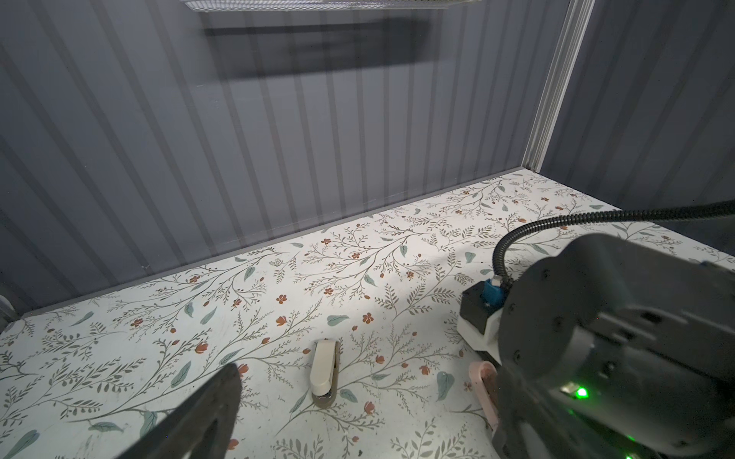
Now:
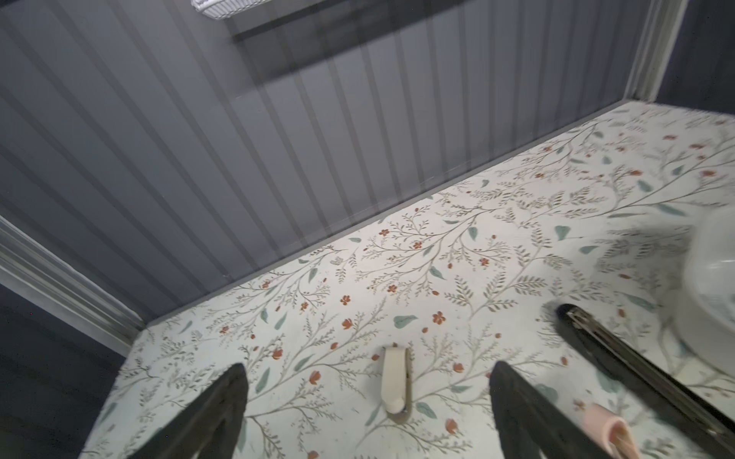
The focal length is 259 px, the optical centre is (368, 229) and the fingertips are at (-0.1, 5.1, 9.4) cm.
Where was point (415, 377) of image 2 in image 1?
[342, 368]
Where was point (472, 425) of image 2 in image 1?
[386, 406]
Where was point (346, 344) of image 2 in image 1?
[278, 339]
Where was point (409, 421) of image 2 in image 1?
[332, 405]
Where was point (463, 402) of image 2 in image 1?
[381, 388]
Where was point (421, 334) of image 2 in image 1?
[351, 331]
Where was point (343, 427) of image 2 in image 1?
[267, 415]
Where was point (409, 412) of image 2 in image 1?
[333, 398]
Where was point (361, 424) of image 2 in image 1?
[286, 411]
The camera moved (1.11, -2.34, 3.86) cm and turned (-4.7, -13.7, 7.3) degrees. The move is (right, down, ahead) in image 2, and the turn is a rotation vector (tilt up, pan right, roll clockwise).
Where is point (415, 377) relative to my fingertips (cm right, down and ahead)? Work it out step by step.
Same point in image 1: (342, 368)
Lens distortion: small
With the camera's turn undone = (342, 368) rotated by (4.7, 13.7, -7.3) degrees = (420, 341)
Parallax in y = 341 - 377 = -36 px
Pixels from centre = 341 - 229 = 112 px
Depth = (focal length * move down - pixels from centre * move ahead) / parallax = (259 * (-2.34) - 112 * 3.86) / (-36) = (-606.06 - 432.32) / (-36) = -1038.38 / (-36) = 28.8 cm
Right of the camera: about 5.3 cm
Down from the camera: about 15.4 cm
Offset = (right, down, depth) - fingertips = (5.3, 15.4, 28.8) - (-0.1, 5.1, 9.4) = (5.4, 10.3, 19.4) cm
Is that point where the fingertips would close? no
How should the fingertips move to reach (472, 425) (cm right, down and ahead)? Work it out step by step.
Same point in image 1: (386, 406)
Lens distortion: small
With the camera's turn undone = (386, 406) rotated by (4.7, 13.7, -7.3) degrees = (469, 378)
Parallax in y = 378 - 425 = -47 px
Pixels from centre = 378 - 229 = 149 px
Depth = (focal length * move down - pixels from centre * move ahead) / parallax = (259 * (-2.34) - 149 * 3.86) / (-47) = (-606.06 - 575.14) / (-47) = -1181.2 / (-47) = 25.1 cm
Right of the camera: about 10.2 cm
Down from the camera: about 17.9 cm
Offset = (right, down, depth) - fingertips = (10.2, 17.9, 25.1) - (-0.1, 5.1, 9.4) = (10.3, 12.8, 15.7) cm
Is that point where the fingertips would close? no
